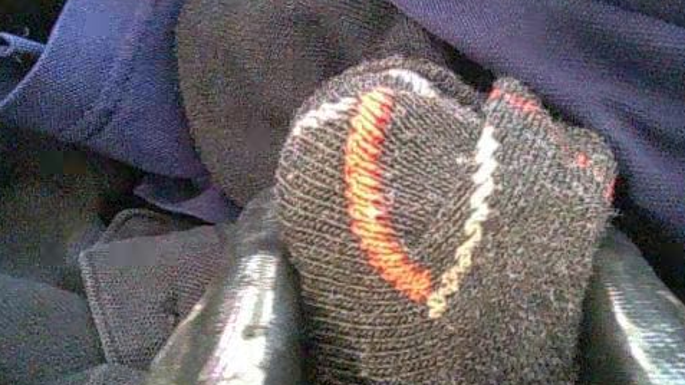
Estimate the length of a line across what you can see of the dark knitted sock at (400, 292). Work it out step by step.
Actual size ≈ 3.2 cm
Endpoints: (301, 274), (578, 326)
Size in the image = √((578 - 301)² + (326 - 274)²) = 282 px
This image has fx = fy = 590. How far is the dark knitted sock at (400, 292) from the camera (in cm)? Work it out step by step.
Depth = focal length × actual size / size in the image = 590 × 3.2 / 282 = 6.7 cm
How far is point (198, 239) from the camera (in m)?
0.12
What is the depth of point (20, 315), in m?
0.12
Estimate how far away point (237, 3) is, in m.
0.13
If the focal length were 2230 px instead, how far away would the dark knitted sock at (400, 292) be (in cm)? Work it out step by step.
Depth = focal length × actual size / size in the image = 2230 × 3.2 / 282 = 25.3 cm
